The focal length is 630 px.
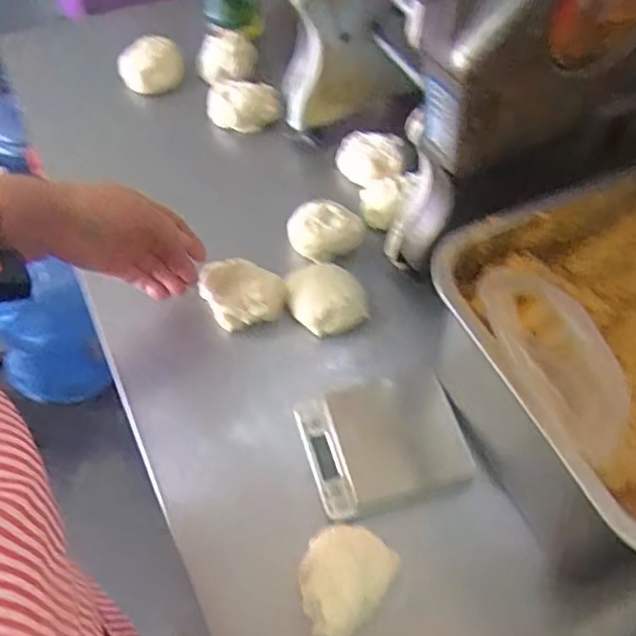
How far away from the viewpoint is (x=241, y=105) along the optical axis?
719 mm

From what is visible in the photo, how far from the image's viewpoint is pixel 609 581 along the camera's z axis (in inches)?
17.84

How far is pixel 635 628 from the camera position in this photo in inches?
17.86

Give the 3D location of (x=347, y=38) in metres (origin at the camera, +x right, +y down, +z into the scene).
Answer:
(0.027, -0.257, 0.592)

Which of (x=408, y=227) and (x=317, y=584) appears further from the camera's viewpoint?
(x=408, y=227)

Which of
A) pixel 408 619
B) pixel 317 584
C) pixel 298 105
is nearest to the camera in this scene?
pixel 317 584

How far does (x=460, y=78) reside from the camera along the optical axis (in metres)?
0.405

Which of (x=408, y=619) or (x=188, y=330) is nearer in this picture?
(x=408, y=619)

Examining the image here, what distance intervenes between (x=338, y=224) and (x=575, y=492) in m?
0.316

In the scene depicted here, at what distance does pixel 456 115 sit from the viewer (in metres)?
0.419

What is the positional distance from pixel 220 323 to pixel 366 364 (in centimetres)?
13.7

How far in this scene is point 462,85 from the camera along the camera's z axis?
41.2 cm

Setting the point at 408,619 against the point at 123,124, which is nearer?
the point at 408,619

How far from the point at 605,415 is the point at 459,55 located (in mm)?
237

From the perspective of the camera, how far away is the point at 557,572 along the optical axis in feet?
1.562

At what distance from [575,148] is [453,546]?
1.159ft

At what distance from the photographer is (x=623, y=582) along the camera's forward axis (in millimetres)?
449

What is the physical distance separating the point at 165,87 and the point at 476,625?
2.155 feet

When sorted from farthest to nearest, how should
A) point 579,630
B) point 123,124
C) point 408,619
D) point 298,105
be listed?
point 123,124, point 298,105, point 408,619, point 579,630

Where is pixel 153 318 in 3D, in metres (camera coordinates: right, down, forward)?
(-0.159, 0.001, 0.618)

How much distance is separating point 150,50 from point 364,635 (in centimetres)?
66.5

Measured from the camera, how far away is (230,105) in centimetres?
72.2

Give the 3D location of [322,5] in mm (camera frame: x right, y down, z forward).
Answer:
(5, -293, 606)
